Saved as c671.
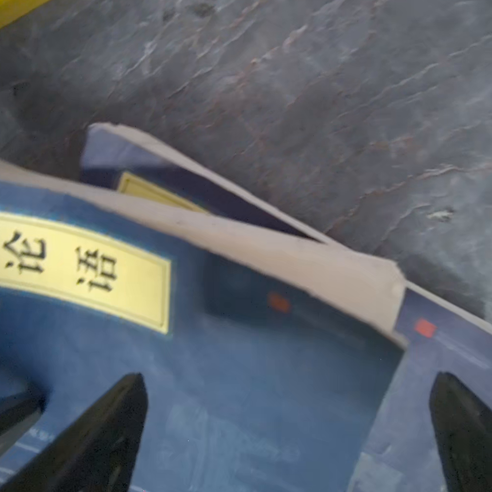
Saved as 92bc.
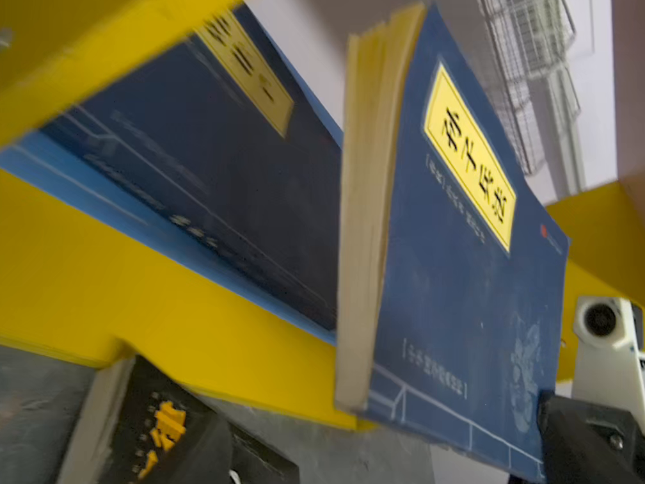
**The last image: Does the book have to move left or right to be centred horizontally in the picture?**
left

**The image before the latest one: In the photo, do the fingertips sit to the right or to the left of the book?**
right

